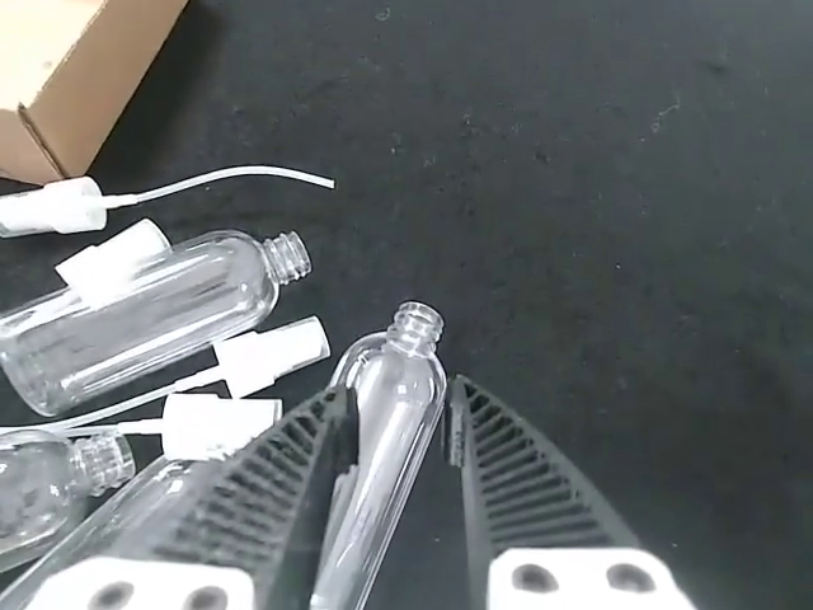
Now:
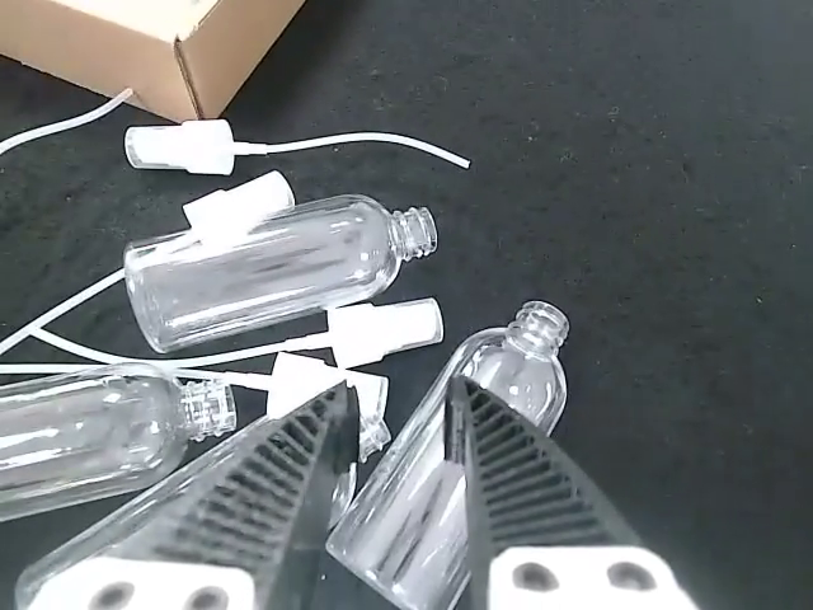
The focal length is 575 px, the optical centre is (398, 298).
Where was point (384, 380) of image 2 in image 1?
[277, 402]
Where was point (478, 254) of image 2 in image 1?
[356, 267]
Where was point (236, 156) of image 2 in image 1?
[108, 210]
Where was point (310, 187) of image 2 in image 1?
[184, 228]
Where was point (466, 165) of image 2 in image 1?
[331, 185]
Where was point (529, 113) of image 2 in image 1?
[389, 127]
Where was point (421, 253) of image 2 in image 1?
[297, 275]
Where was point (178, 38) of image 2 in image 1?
[22, 106]
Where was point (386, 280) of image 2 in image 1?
[268, 306]
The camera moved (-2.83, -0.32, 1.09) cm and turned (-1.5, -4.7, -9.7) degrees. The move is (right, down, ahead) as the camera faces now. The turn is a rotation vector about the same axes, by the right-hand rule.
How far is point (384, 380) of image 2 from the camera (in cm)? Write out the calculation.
In image 1: (277, 402)
Lens distortion: small
Corrected for the turn = (277, 402) rotated by (1.5, 4.7, 9.7) degrees = (312, 368)
Disparity in x = 312 - 384 = -72 px
Pixels from centre = 312 - 398 = -86 px
Depth = (focal length · move right - pixels from centre · move ahead) / disparity = (575 · (-2.83) - (-86) · 1.09) / (-72) = (-1627.25 - (-93.74)) / (-72) = -1533.51 / (-72) = 21.3 cm
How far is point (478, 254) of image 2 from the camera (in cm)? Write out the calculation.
In image 1: (356, 267)
Lens distortion: small
Corrected for the turn = (356, 267) rotated by (1.5, 4.7, 9.7) degrees = (410, 249)
Disparity in x = 410 - 478 = -68 px
Pixels from centre = 410 - 398 = 12 px
Depth = (focal length · move right - pixels from centre · move ahead) / disparity = (575 · (-2.83) - 12 · 1.09) / (-68) = (-1627.25 - 13.08) / (-68) = -1640.33 / (-68) = 24.1 cm
